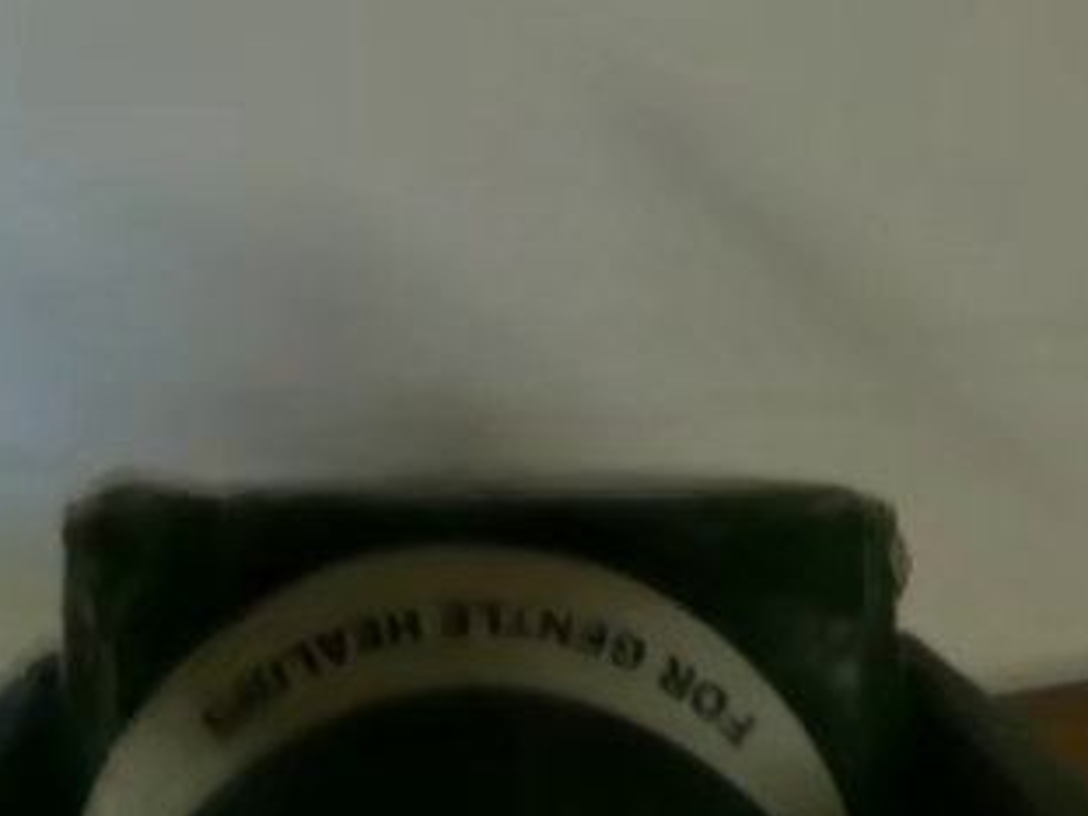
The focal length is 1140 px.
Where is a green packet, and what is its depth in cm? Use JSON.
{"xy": [488, 719], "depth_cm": 6.5}
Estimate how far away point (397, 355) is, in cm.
20.5
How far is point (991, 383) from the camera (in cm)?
24.6
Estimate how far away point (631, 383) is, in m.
0.22
